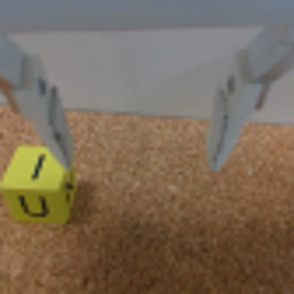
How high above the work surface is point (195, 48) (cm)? ~6.0 centimetres.
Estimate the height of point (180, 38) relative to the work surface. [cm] ~6.6 centimetres.
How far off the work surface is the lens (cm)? ~20.7 centimetres.
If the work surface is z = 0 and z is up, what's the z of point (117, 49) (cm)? ~5.4 centimetres.
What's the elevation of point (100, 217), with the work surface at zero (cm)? ~0.0 centimetres.
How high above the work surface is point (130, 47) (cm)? ~5.7 centimetres.
